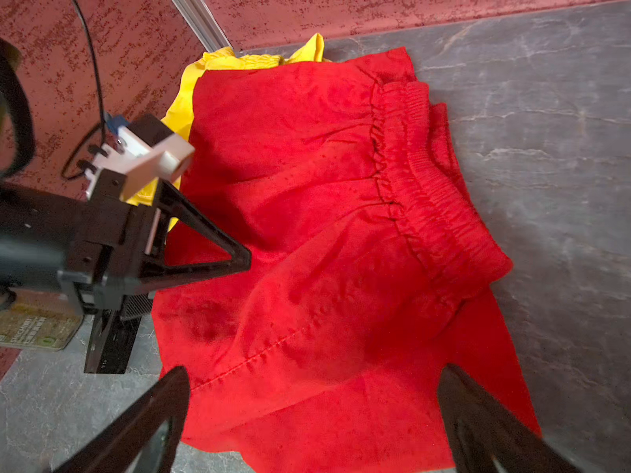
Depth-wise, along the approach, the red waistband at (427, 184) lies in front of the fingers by 5 inches.
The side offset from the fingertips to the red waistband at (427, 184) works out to 4 inches to the right.
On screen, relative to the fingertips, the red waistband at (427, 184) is higher.
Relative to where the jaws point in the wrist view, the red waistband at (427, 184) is 1 inch up.
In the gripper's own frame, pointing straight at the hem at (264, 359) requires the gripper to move down.
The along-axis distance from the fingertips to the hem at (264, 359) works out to 3 inches.
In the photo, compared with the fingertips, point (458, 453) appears lower.
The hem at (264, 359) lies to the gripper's left.
